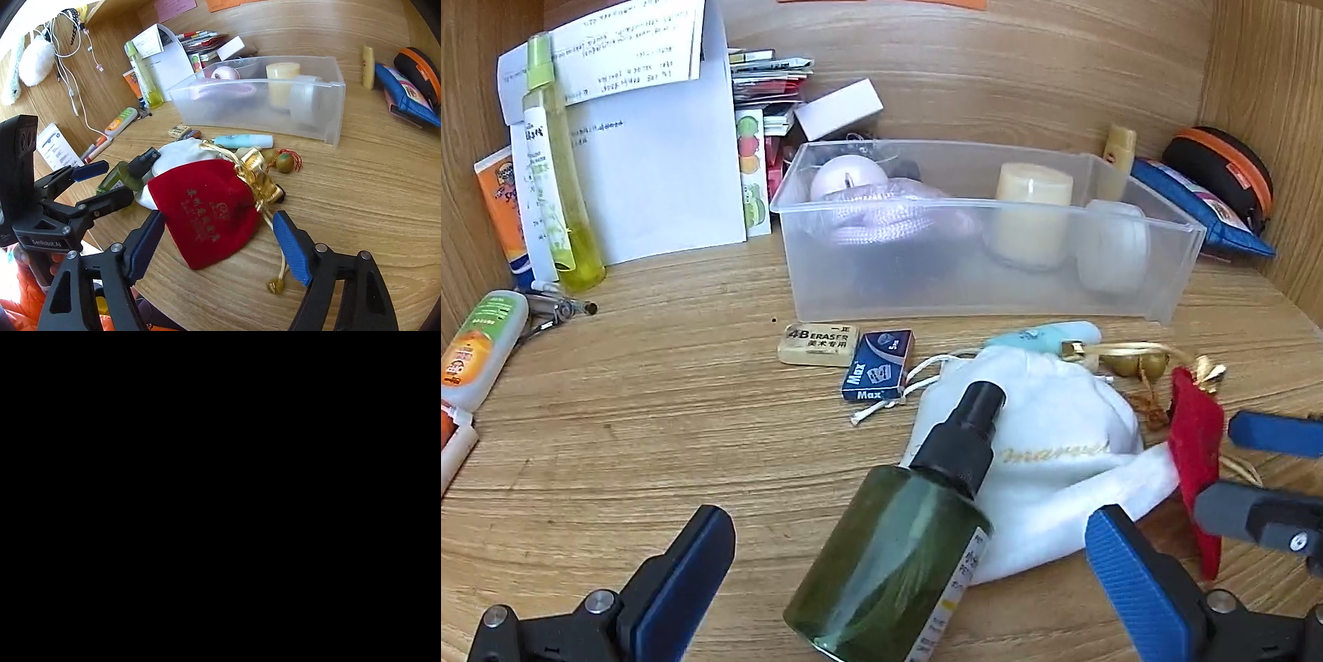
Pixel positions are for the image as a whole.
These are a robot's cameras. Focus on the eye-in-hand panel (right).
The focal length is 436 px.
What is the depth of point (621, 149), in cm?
24.8
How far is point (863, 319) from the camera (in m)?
0.250
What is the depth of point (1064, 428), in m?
0.141
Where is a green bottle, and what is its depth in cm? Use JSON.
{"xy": [890, 566], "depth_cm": 9.9}
